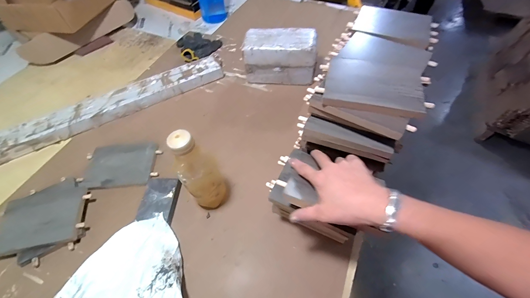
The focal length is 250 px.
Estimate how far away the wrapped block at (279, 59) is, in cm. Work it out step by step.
Opposite edges: (242, 55), (316, 55)
Physical size ≈ 22.0 cm
Apparent size = 316 - 242 = 74 px
Depth = focal length * physical size / apparent size = 250 * 22.0 / 74 = 74.3 cm
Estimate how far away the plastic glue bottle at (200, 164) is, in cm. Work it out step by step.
Opposite edges: (172, 132), (221, 205)
Physical size ≈ 16.6 cm
Apparent size = sqrt((221 - 172)^2 + (205 - 132)^2) = 88 px
Depth = focal length * physical size / apparent size = 250 * 16.6 / 88 = 47.2 cm
